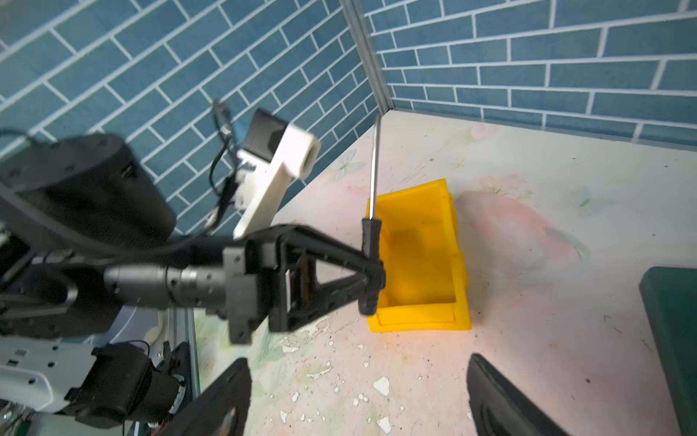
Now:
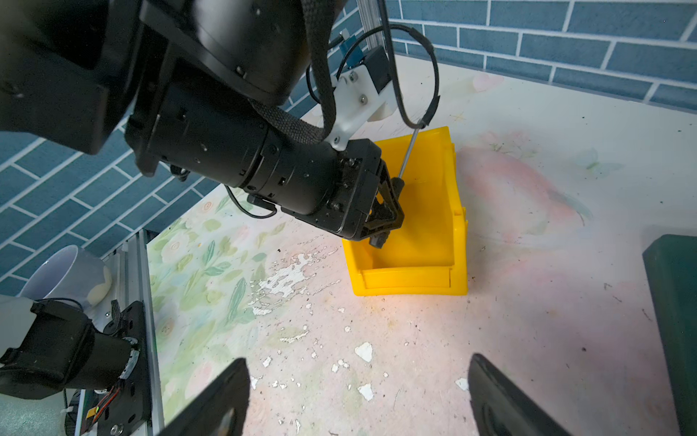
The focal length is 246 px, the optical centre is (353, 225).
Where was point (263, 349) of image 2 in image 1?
[292, 385]
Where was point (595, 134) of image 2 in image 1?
[587, 173]
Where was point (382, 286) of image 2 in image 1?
[395, 323]
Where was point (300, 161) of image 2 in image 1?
moved
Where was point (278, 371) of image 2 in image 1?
[305, 405]
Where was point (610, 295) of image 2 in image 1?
[610, 327]
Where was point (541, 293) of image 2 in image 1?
[543, 326]
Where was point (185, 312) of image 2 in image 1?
[224, 351]
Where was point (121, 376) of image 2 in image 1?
[170, 411]
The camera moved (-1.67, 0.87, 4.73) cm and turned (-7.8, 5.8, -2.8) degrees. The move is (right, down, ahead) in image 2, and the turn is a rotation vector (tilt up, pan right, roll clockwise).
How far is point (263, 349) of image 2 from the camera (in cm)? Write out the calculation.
In image 1: (292, 385)
Lens distortion: small, but non-square pixels can throw off triangulation
Depth by eye ≈ 31.5 cm
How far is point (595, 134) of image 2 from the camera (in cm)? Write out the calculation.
In image 1: (587, 173)
Lens distortion: small
Without the rotation = (587, 173) rotated by (7.8, -5.8, 2.8) degrees = (553, 153)
Shift in x = 553 - 595 = -42 px
Pixels from centre = 553 - 353 = 200 px
Depth = (focal length · move right - pixels from centre · move ahead) / shift = (246 · (-1.67) - 200 · 4.73) / (-42) = (-410.82 - 946) / (-42) = -1356.82 / (-42) = 32.3 cm
